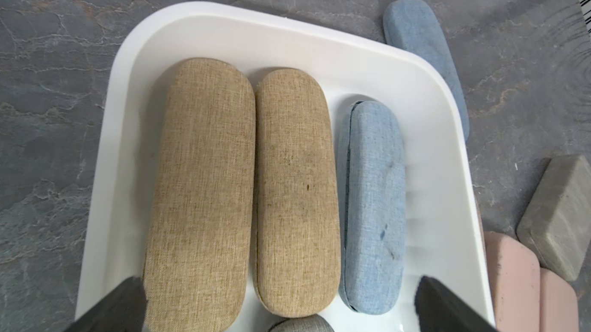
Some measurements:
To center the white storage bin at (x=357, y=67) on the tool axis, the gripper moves 2.3 inches to the right and 0.9 inches up.
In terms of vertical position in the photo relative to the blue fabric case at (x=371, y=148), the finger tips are further down.
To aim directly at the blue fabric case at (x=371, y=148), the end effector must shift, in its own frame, down.
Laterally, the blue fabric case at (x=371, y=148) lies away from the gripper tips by 2.8 inches to the right.
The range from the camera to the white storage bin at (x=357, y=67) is 8.8 inches.
